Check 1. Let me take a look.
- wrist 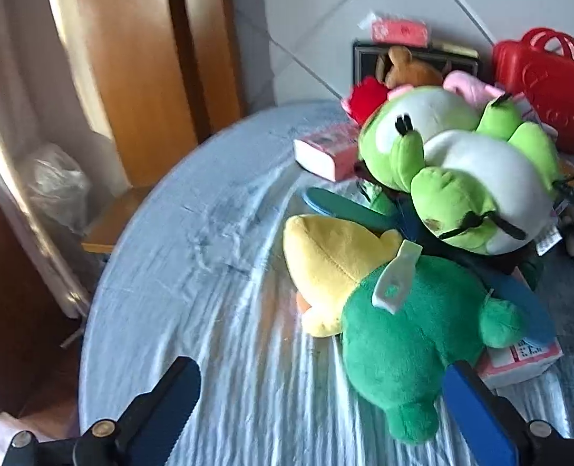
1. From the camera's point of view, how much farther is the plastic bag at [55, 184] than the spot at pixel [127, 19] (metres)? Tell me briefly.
About 0.383 metres further away.
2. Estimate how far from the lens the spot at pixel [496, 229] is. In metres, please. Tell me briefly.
0.198 metres, roughly.
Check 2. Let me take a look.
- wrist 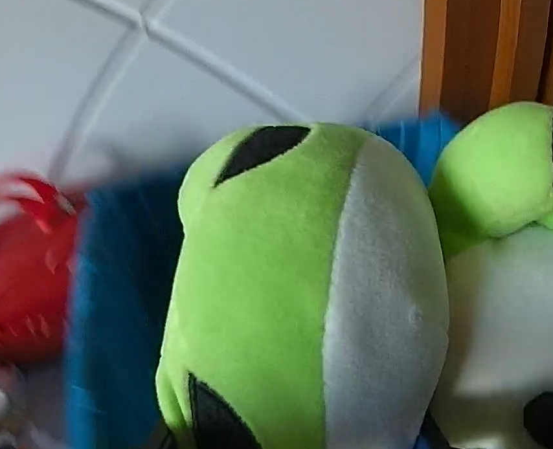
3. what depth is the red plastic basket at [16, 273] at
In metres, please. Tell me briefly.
0.462 metres or so.
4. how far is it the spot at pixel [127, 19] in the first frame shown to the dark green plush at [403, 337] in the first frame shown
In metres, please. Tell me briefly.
0.785 metres
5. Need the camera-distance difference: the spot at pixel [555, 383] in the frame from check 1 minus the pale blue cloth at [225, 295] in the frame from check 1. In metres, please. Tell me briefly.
About -0.162 metres.
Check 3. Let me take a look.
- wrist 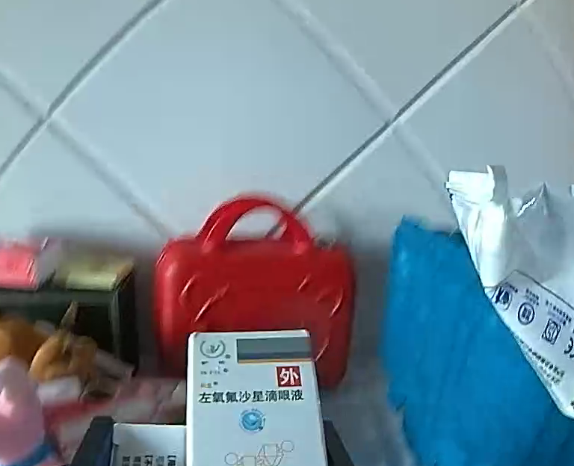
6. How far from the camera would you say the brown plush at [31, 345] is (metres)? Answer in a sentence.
That's 0.508 metres.
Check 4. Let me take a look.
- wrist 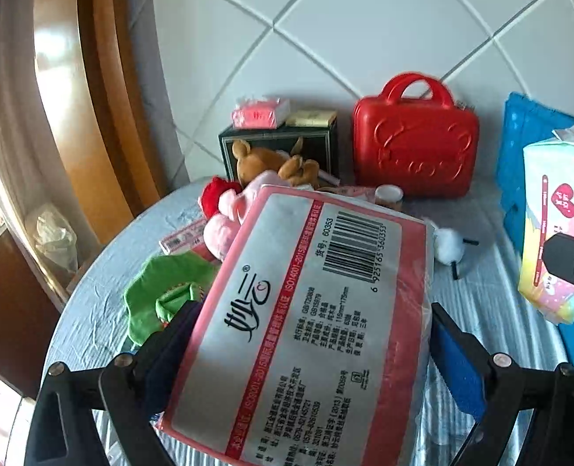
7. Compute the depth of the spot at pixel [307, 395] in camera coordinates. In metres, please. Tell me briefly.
Roughly 0.072 metres.
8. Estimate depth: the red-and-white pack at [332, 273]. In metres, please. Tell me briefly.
Estimated at 0.093 metres.
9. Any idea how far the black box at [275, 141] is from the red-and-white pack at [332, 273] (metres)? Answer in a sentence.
My estimate is 0.528 metres.
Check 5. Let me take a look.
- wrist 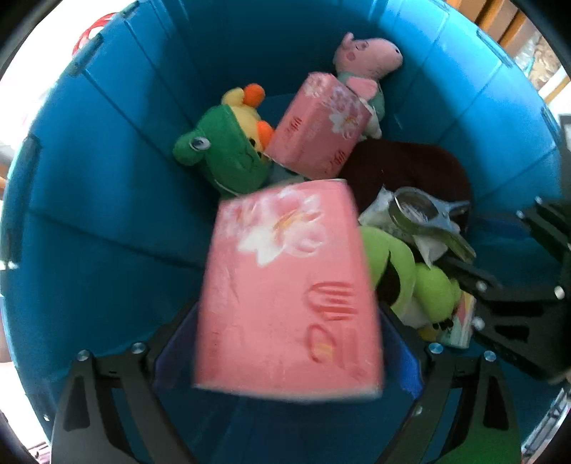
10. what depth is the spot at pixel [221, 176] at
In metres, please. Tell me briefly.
About 0.226 metres from the camera.
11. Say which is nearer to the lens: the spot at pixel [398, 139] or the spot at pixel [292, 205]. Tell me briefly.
Should be the spot at pixel [292, 205].
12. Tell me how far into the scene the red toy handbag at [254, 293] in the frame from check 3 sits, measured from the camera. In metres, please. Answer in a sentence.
Its depth is about 0.624 metres.
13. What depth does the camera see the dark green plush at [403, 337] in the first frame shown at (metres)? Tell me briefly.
About 0.211 metres.
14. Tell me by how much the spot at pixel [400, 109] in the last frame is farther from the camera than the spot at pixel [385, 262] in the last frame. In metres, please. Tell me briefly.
Looks like 0.129 metres.
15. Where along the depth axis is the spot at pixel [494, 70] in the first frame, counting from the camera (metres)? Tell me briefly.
0.518 metres, roughly.
